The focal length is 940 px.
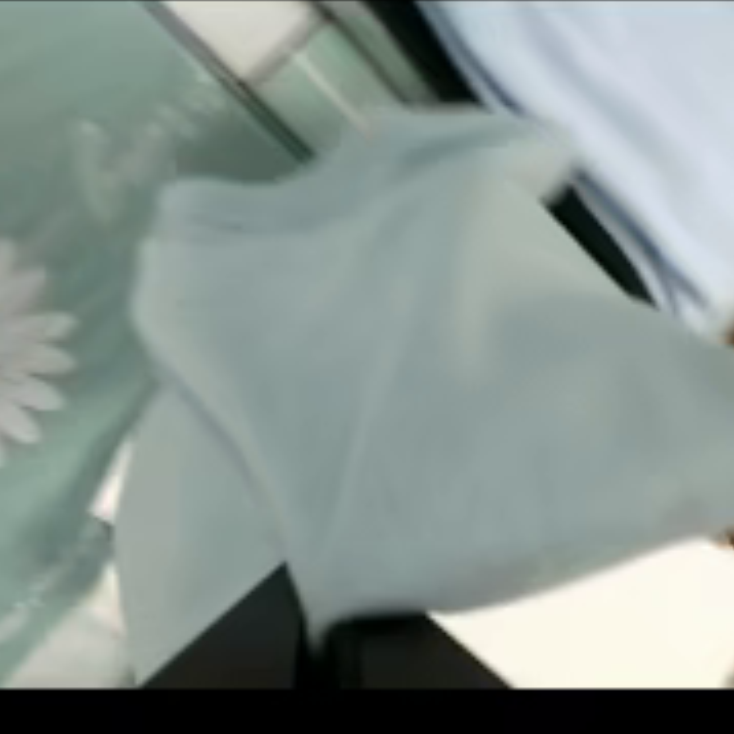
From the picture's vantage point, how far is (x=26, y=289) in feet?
1.49

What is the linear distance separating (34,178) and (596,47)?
0.30 m

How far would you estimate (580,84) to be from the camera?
512 mm

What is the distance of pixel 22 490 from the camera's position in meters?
0.46

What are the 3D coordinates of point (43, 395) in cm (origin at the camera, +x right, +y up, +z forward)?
(-15.9, -1.4, 45.4)

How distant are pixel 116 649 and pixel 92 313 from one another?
173 mm

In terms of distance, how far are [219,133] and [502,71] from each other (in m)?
0.15

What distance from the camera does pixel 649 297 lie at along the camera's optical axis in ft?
1.74

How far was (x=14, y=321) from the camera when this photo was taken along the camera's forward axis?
454mm

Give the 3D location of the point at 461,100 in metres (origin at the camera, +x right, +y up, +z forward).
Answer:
(0.049, 0.139, 0.499)

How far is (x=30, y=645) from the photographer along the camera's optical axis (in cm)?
46.5

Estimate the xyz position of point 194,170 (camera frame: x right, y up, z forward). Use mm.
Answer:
(-87, 99, 471)

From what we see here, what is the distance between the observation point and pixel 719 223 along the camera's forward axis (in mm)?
535

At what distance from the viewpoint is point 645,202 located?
0.52 m

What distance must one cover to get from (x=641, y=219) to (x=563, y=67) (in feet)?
0.30

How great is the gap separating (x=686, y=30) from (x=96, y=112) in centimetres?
31.6

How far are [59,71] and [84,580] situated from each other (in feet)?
0.83

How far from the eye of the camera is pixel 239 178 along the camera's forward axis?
47.6 cm
